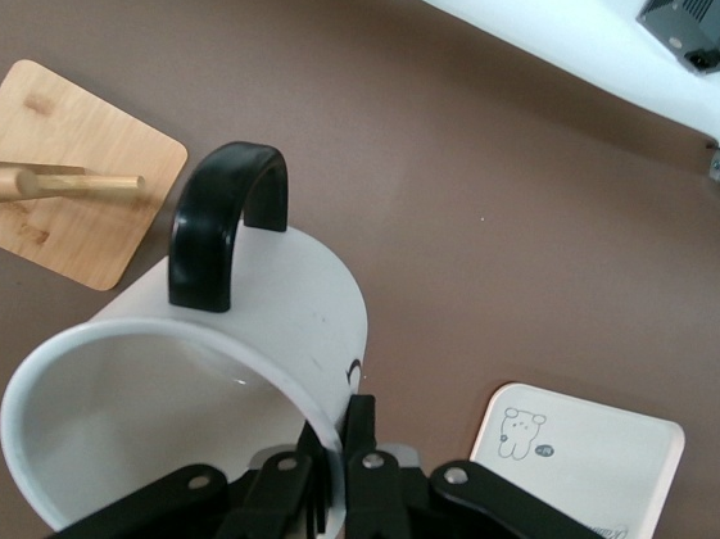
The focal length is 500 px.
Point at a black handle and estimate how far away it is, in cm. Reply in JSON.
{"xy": [240, 180], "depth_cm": 12.0}
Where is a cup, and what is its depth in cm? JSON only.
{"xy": [232, 347], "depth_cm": 11.5}
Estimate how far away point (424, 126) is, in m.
0.536
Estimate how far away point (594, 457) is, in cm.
63.8
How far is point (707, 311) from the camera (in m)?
0.660
